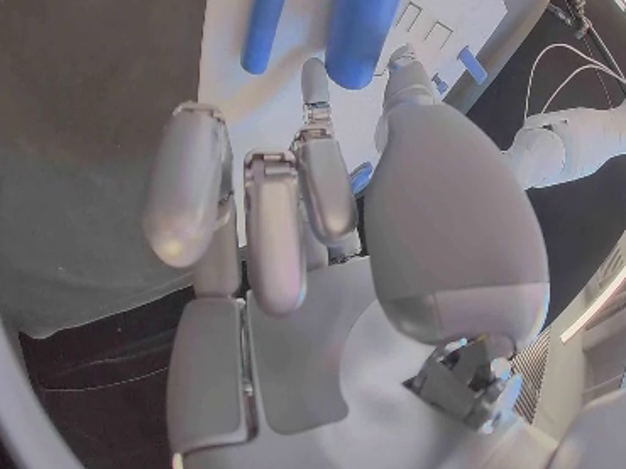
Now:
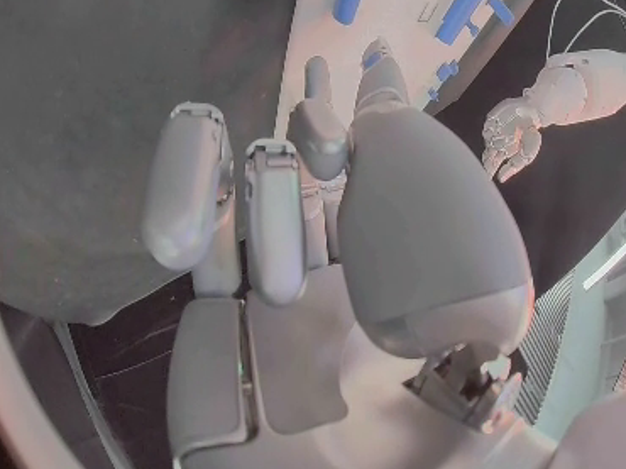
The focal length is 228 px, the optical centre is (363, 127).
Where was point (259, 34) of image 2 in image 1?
[159, 78]
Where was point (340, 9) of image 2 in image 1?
[247, 55]
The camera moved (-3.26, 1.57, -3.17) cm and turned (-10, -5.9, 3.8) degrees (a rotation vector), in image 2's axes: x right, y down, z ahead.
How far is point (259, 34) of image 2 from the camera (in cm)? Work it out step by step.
Same point in image 1: (159, 78)
Lens distortion: too large to triangulate
Estimated depth ~ 12.3 cm
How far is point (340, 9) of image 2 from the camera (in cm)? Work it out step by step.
Same point in image 1: (247, 55)
Lens distortion: too large to triangulate
Estimated depth ~ 12.8 cm
